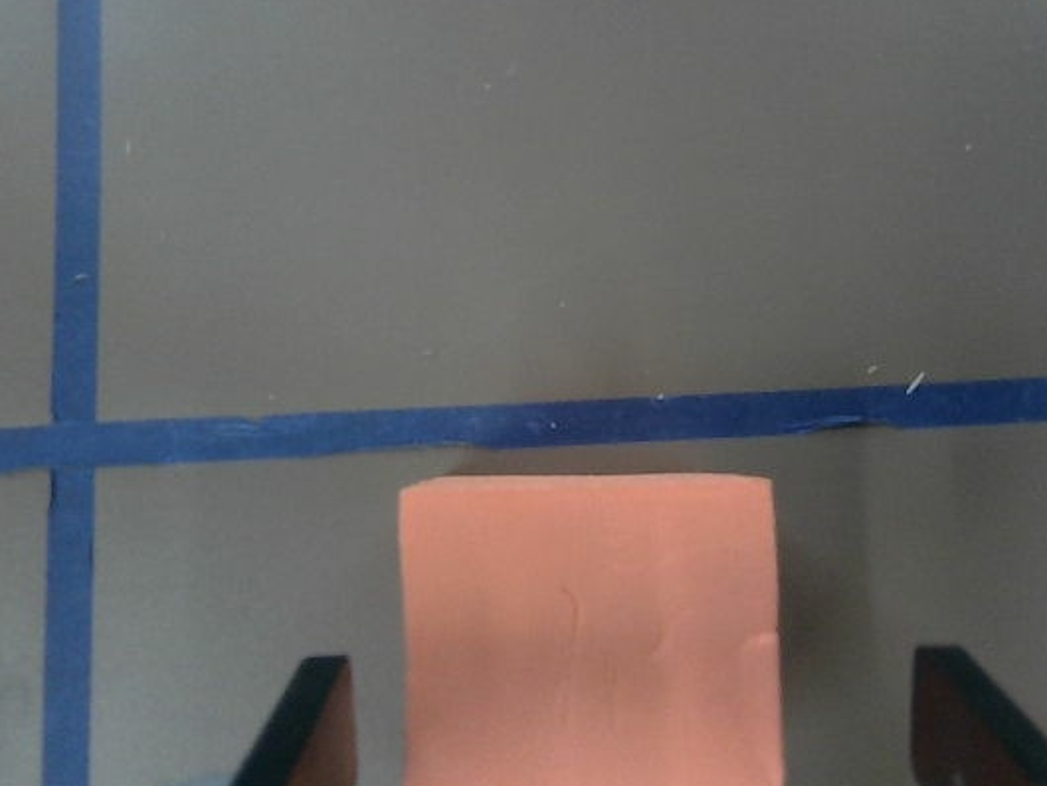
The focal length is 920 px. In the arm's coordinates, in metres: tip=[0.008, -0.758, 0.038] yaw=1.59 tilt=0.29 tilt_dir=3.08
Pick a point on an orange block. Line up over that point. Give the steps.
Orange block: at (590, 616)
Going straight down, the gripper lands at: (627, 672)
Offset right in the image ≈ -0.008 m
Offset up in the image ≈ 0.011 m
Image right, in the arm's axes = (cos(yaw), sin(yaw)) = (cos(1.59), sin(1.59)) = (-0.019, 1.000)
Image up, in the arm's axes = (-sin(yaw), cos(yaw)) = (-1.000, -0.019)
Move = offset right × image right + offset up × image up = -0.008 × (-0.019, 1.000) + 0.011 × (-1.000, -0.019) = (-0.011, -0.008) m
Target = tip + move = (0.008, -0.758) + (-0.011, -0.008) = (-0.003, -0.766) m
Length of the move = √((-0.011)² + (-0.008)²) = 0.014 m
Already lined up (within 0.02 m)? 0.014 < 0.02, so yes
